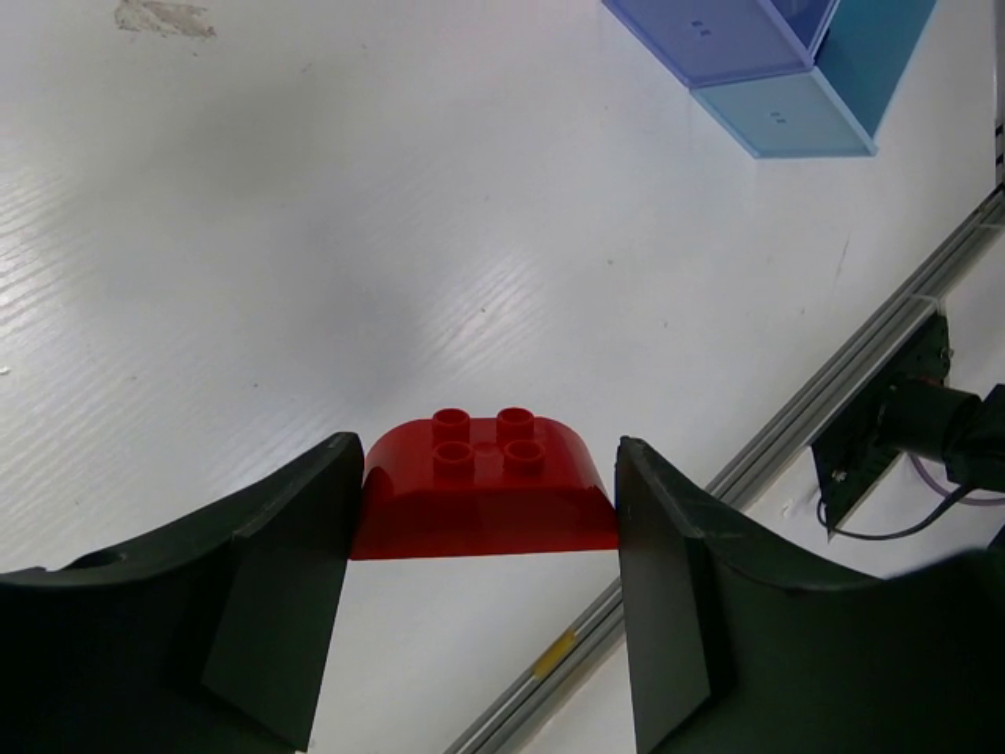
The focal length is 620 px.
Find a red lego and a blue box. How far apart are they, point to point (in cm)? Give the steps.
Red lego: at (459, 486), depth: about 13.1 cm
Blue box: at (825, 110), depth: about 30.4 cm
Offset across the image: about 23.2 cm
Depth offset = 30.4 - 13.1 = 17.3 cm
Total distance = sqrt(offset across the image^2 + depth offset^2) = sqrt(23.2^2 + 17.3^2) = 28.9 cm
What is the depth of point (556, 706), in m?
0.41
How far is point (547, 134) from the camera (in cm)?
30.1
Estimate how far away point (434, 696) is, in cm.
36.1
